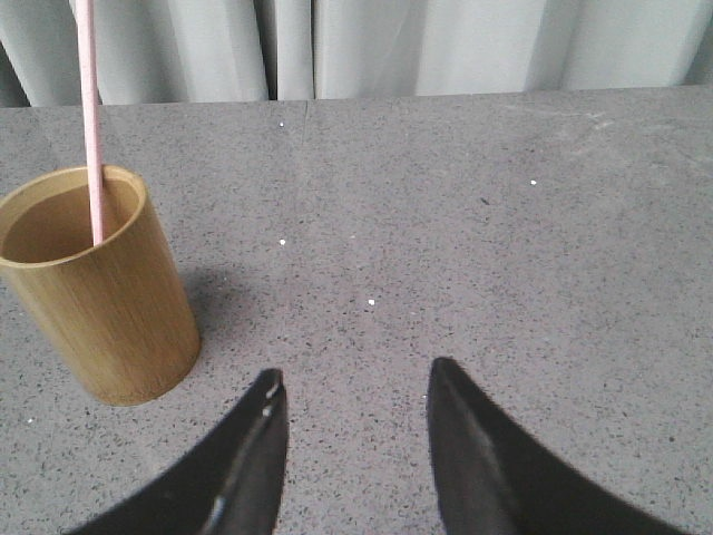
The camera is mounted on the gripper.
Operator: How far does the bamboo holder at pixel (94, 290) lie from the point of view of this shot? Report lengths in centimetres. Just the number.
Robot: 27.3
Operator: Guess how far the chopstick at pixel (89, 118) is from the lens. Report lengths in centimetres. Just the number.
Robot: 30.6
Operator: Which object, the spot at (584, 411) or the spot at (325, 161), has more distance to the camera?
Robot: spot at (325, 161)
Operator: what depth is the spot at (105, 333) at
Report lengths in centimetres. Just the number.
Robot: 29.4
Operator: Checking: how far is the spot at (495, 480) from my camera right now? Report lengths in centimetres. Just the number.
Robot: 7.0
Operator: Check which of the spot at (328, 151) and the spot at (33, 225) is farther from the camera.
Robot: spot at (328, 151)
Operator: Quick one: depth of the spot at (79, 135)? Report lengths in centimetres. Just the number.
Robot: 57.5
